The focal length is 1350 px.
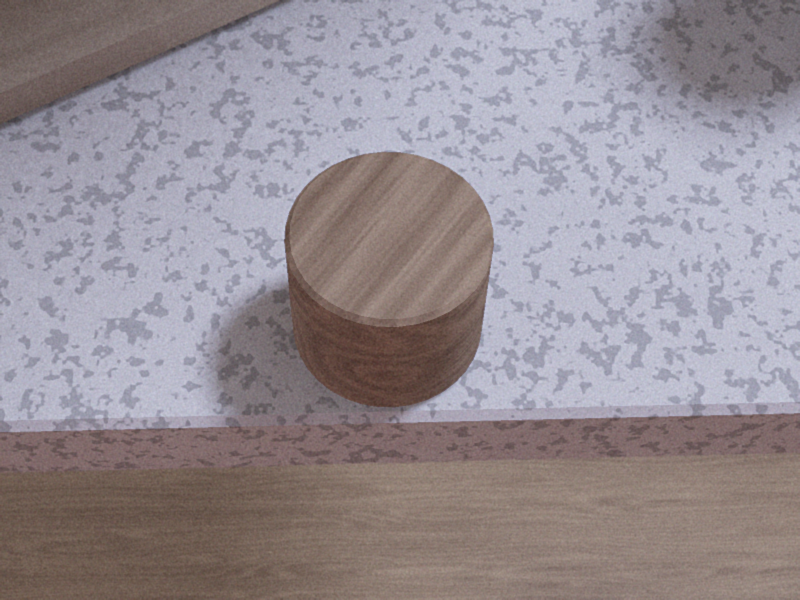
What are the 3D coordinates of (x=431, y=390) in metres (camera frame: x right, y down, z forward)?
(0.007, 0.021, 0.312)

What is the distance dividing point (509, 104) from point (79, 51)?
114mm

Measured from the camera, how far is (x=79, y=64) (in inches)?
13.83

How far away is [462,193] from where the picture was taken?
11.71 inches

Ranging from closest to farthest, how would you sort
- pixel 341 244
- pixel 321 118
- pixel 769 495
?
pixel 341 244, pixel 321 118, pixel 769 495

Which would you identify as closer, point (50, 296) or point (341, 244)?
point (341, 244)

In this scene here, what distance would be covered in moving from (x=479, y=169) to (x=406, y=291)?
3.00 inches

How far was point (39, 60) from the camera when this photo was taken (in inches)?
13.74

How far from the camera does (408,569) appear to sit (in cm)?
127.2

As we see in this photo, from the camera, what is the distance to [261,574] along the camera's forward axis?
1267mm

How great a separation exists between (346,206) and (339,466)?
1.046 metres

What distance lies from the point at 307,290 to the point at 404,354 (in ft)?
0.084

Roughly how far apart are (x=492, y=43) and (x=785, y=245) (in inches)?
3.82

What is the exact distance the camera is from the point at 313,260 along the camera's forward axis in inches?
11.34

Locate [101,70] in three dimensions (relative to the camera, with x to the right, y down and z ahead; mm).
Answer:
(-79, -61, 358)

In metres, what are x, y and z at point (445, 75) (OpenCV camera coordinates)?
(0.012, -0.061, 0.367)

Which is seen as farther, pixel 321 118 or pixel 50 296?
pixel 321 118

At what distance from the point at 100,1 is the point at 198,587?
0.970 m

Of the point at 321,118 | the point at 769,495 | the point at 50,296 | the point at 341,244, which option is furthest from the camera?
the point at 769,495

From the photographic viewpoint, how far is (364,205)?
295 millimetres

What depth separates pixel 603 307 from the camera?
0.330 meters

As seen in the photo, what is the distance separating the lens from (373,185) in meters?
0.298

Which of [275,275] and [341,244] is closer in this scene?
[341,244]
